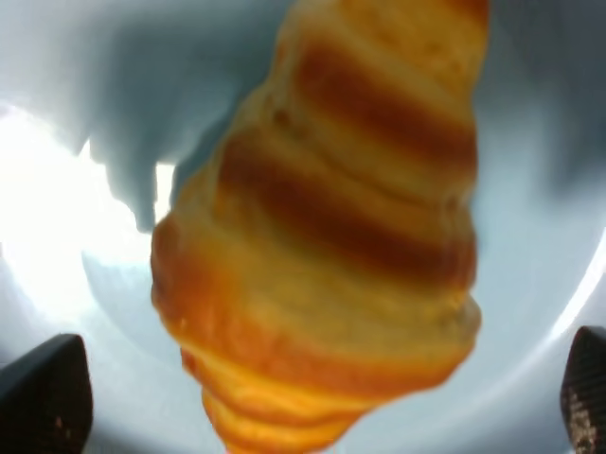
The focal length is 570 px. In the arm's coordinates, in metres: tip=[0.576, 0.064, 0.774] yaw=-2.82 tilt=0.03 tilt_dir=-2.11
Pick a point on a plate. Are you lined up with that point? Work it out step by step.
Plate: pixel (120, 92)
Where the gripper would land: (315, 280)
Offset right in the image ≈ -0.047 m
Offset up in the image ≈ 0.052 m
Image right, in the arm's axes = (cos(yaw), sin(yaw)) = (cos(-2.82), sin(-2.82)) = (-0.949, -0.316)
Image up, in the arm's axes = (-sin(yaw), cos(yaw)) = (0.316, -0.949)
Move = offset right × image right + offset up × image up = -0.047 × (-0.949, -0.316) + 0.052 × (0.316, -0.949) = (0.061, -0.034) m
New position = tip + move = (0.576, 0.064) + (0.061, -0.034) = (0.637, 0.030) m
Length of the move = √(0.061² + (-0.034)²) = 0.070 m
Lined up (within 0.02 m)? 0.070 ≥ 0.02, so no
